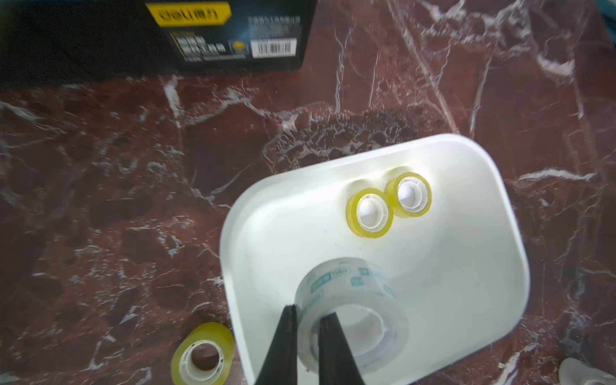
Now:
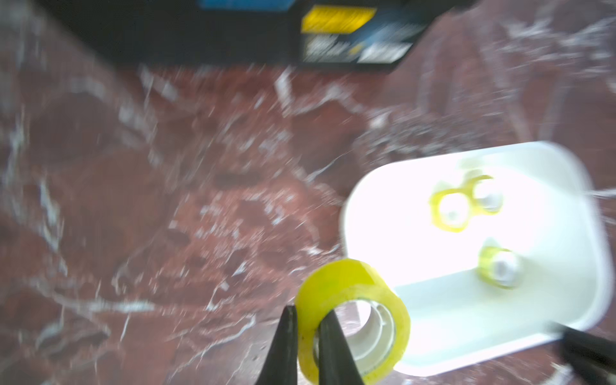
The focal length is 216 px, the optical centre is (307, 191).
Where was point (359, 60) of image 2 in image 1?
[253, 55]
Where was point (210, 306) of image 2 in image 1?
[93, 365]
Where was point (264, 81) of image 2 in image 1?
[149, 90]
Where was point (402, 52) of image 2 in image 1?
[295, 45]
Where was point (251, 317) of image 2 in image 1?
[147, 369]
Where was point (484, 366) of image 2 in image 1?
[425, 380]
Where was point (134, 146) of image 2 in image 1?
out of view
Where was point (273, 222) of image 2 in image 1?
[169, 254]
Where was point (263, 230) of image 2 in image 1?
[156, 265]
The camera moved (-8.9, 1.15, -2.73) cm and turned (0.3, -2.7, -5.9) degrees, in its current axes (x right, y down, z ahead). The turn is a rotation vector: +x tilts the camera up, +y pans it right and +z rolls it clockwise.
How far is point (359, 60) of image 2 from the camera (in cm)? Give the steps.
Match in image 1: (253, 55)
Lens distortion: small, but non-square pixels can throw off triangulation
Depth by eye ≈ 23.7 cm
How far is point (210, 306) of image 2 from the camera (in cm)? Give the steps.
Match in image 1: (93, 365)
Lens distortion: small, but non-square pixels can throw off triangulation
Depth by eye ≈ 22.0 cm
